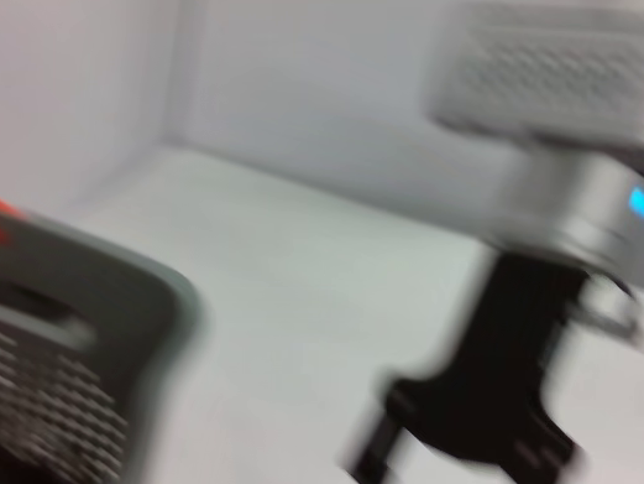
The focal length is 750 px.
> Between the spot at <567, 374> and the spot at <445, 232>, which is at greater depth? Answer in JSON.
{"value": "spot at <445, 232>"}
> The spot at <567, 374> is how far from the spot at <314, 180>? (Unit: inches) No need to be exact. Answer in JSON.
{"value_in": 13}
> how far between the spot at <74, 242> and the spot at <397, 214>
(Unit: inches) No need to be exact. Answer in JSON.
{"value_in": 19}
